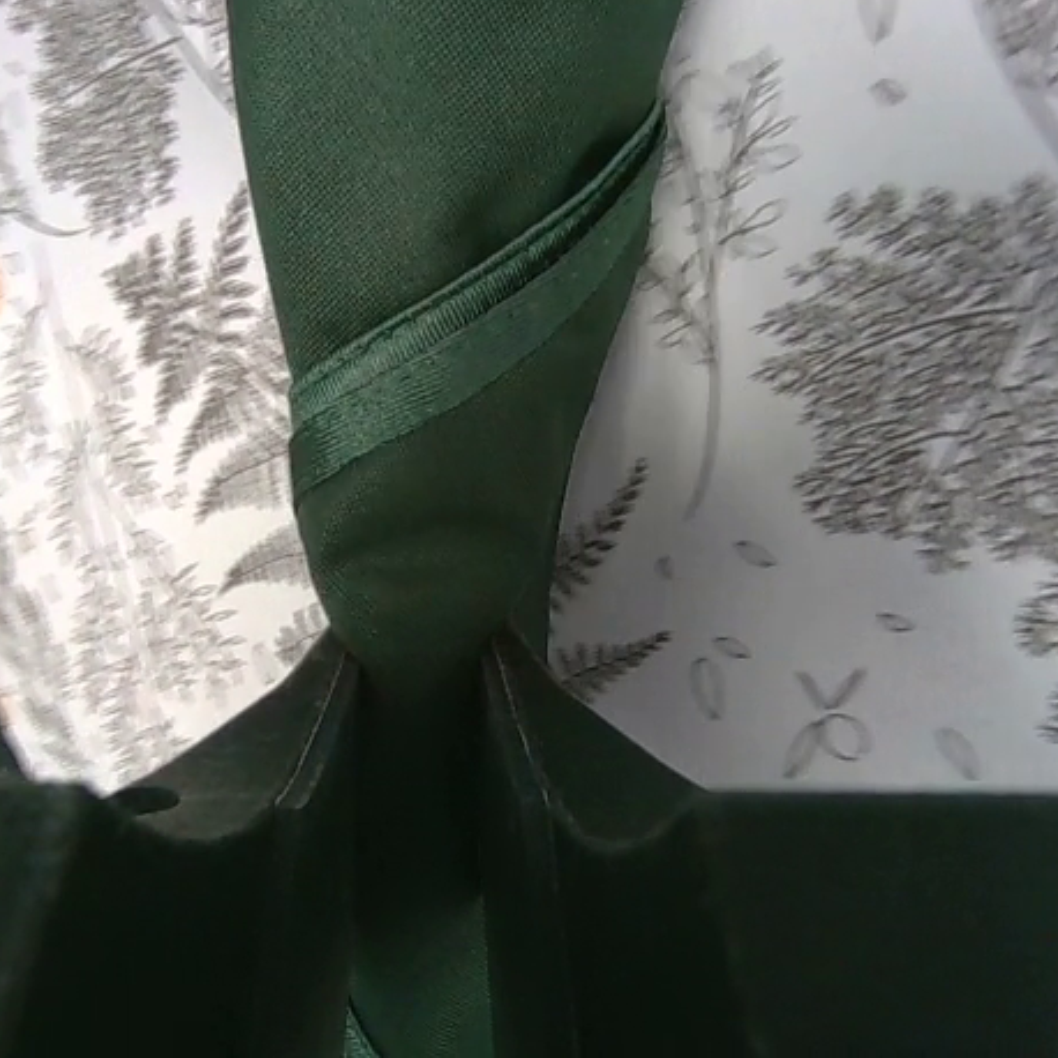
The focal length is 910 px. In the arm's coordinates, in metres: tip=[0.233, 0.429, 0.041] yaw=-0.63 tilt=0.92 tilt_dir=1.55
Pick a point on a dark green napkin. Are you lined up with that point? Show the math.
Dark green napkin: at (449, 112)
Spot straight below the gripper: (499, 602)
Gap right in the image ≈ 0.023 m, after correcting for the viewing angle (in raw pixels, the point is left of the landing spot)
Gap up in the image ≈ 0.072 m
Image right, in the arm's axes = (cos(yaw), sin(yaw)) = (cos(-0.63), sin(-0.63)) = (0.808, -0.589)
Image up, in the arm's axes = (-sin(yaw), cos(yaw)) = (0.589, 0.808)
Move = gap right × image right + gap up × image up = 0.023 × (0.808, -0.589) + 0.072 × (0.589, 0.808) = (0.061, 0.045) m
Goal = tip + move = (0.233, 0.429) + (0.061, 0.045) = (0.294, 0.474) m
Distance to move = √(0.061² + 0.045²) = 0.076 m
Lined up (within 0.02 m)? 0.076 ≥ 0.02, so no
